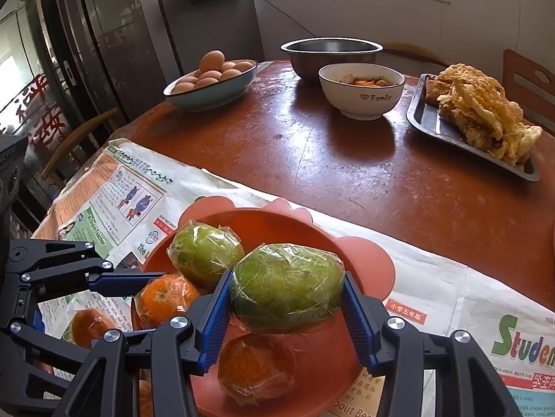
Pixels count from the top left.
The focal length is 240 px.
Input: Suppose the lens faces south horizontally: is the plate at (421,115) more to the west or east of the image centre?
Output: west
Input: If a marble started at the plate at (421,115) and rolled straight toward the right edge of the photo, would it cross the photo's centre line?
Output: no
